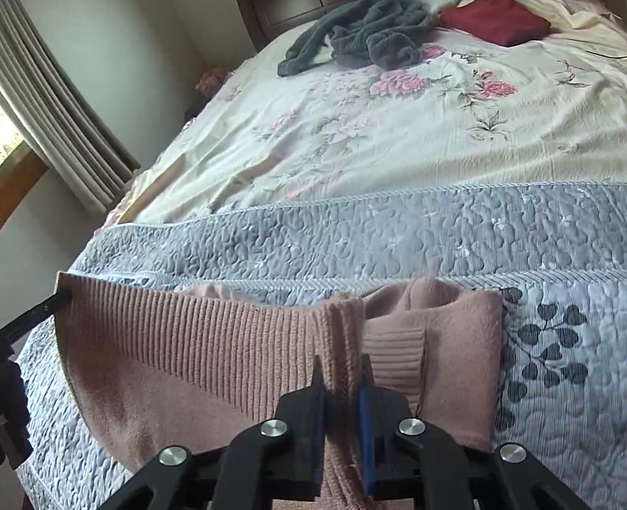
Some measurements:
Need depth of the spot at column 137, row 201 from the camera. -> Around 844 millimetres
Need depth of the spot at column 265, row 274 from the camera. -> Around 495 millimetres
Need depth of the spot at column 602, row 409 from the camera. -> Around 165 millimetres
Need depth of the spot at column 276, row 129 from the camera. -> Around 779 millimetres
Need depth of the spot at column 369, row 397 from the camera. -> Around 86 millimetres
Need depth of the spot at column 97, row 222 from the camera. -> Around 1278 millimetres
